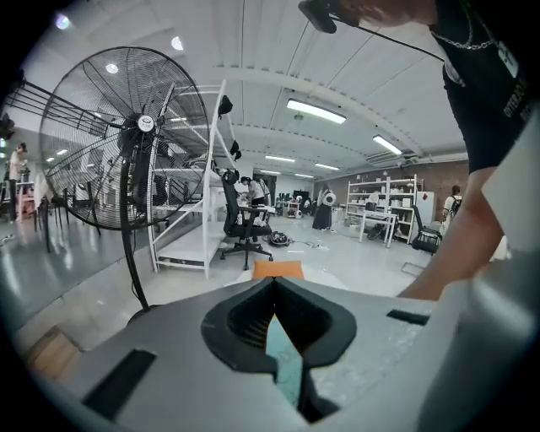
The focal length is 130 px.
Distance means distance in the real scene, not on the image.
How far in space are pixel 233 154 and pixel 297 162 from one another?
4.02 meters

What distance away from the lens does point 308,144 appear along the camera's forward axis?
4.16m

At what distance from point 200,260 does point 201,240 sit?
23.29 inches

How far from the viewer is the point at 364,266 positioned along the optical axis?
160.4 cm

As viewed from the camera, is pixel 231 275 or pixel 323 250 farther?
pixel 323 250

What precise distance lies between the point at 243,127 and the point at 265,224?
3.37 meters

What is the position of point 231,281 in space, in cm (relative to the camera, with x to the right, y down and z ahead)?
(-39.2, 67.9, 117.6)

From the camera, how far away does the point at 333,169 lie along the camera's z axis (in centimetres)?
550.8

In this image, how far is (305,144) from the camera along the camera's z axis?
417.0cm

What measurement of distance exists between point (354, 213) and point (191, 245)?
5.95 metres

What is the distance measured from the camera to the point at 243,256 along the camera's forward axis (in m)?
1.79

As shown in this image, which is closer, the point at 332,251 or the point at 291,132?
the point at 332,251

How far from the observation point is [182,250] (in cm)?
130.0

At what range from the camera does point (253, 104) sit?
2372mm

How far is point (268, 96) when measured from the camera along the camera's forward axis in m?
2.11

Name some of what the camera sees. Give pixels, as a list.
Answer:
- teal book [286, 359]

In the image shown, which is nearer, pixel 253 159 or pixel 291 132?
pixel 291 132

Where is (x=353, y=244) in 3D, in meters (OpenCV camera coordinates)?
(1.965, 0.707, 2.676)
